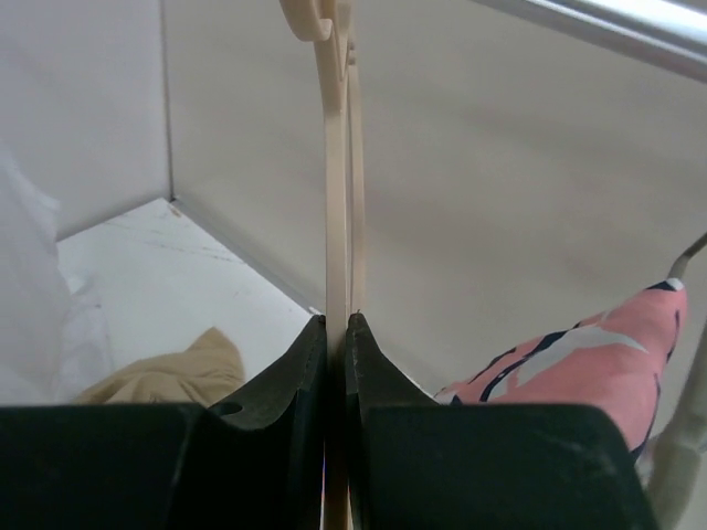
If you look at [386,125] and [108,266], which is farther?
[108,266]

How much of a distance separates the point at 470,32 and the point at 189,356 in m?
0.55

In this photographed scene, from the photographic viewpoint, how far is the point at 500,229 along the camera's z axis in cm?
52.1

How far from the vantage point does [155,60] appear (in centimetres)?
72.5

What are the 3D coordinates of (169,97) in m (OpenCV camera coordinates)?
(-0.335, -0.307, 0.780)

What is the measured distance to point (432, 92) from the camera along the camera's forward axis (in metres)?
0.49

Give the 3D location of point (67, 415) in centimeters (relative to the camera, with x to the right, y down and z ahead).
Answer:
(-2.2, 1.2, 3.4)

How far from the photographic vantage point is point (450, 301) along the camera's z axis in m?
0.62

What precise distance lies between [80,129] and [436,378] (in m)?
0.70

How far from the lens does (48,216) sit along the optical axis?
1.445ft

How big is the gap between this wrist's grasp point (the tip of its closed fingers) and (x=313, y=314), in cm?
64.1

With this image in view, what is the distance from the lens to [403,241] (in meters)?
0.62

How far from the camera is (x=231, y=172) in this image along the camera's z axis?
778mm

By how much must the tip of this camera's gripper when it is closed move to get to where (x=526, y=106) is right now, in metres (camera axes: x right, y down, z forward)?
(0.179, -0.184, 0.293)

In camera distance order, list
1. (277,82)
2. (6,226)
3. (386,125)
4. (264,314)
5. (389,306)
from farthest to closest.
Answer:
1. (264,314)
2. (389,306)
3. (277,82)
4. (386,125)
5. (6,226)

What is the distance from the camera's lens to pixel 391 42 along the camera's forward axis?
1.612ft

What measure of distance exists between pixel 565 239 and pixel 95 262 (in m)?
0.73

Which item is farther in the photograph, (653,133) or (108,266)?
(108,266)

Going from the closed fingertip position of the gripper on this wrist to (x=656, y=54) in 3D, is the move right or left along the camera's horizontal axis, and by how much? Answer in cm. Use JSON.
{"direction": "right", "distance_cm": 25.1}

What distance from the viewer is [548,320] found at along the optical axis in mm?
544

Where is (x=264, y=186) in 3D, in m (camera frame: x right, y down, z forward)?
(-0.155, -0.140, 0.742)

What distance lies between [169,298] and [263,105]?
0.35 m

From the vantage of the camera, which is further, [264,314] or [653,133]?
[264,314]

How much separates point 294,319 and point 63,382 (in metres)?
0.34

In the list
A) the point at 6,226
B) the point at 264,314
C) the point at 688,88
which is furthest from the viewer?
the point at 264,314

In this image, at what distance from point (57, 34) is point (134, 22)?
114mm

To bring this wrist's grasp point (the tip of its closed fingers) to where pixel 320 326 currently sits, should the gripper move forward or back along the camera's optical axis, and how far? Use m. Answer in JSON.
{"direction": "back", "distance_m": 0.021}
